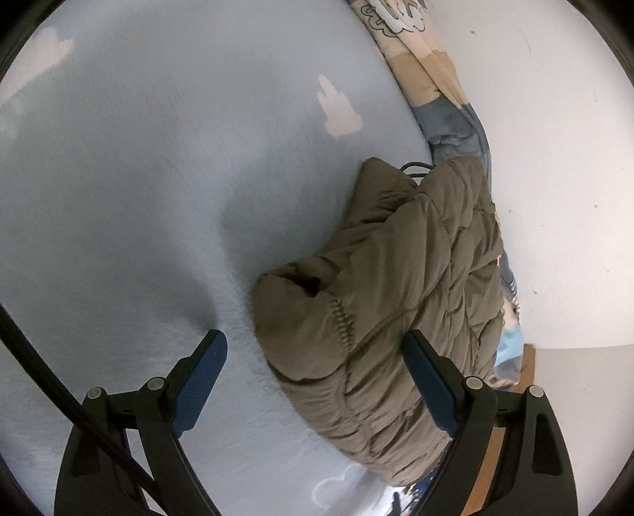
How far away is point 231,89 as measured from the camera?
0.439ft

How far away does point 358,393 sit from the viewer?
0.11 meters

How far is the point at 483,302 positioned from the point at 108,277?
340 millimetres

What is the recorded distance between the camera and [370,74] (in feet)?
0.95

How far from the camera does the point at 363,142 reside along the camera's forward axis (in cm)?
25.7

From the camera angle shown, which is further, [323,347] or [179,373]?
[323,347]

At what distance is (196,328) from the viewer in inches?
4.91

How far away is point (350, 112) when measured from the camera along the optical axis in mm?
239

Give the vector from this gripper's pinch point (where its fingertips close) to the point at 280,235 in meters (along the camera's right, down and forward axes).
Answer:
(-0.024, -0.055, 0.039)

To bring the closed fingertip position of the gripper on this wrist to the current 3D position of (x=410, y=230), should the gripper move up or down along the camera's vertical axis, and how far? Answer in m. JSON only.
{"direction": "up", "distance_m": 0.055}

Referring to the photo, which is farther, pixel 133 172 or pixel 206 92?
pixel 206 92

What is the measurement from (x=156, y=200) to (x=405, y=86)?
1.578 feet

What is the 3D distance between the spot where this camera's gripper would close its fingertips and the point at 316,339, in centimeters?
2.6

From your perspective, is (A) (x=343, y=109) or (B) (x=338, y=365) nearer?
(B) (x=338, y=365)

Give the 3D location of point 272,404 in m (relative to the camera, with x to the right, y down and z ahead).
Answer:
(-0.032, 0.103, 0.158)

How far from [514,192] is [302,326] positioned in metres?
1.05

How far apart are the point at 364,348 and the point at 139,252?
124mm

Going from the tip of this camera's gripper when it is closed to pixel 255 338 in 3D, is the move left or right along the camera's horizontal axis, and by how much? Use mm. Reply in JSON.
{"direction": "left", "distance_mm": 39}

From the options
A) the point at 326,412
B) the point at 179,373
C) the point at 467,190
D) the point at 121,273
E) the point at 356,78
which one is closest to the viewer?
the point at 179,373

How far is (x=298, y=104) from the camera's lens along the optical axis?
0.18 m

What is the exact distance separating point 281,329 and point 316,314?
17 millimetres

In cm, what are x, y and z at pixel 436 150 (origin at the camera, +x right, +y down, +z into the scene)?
(27.2, -25.6, 45.6)

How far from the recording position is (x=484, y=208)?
0.21 metres

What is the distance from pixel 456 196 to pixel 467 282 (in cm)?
10.8

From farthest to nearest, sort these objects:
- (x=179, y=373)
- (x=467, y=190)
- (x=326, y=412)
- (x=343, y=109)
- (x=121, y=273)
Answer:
(x=343, y=109) → (x=467, y=190) → (x=326, y=412) → (x=121, y=273) → (x=179, y=373)

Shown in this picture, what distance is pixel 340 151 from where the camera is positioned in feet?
0.73

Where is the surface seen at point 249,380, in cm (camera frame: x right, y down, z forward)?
(-4.4, 7.7, 14.6)
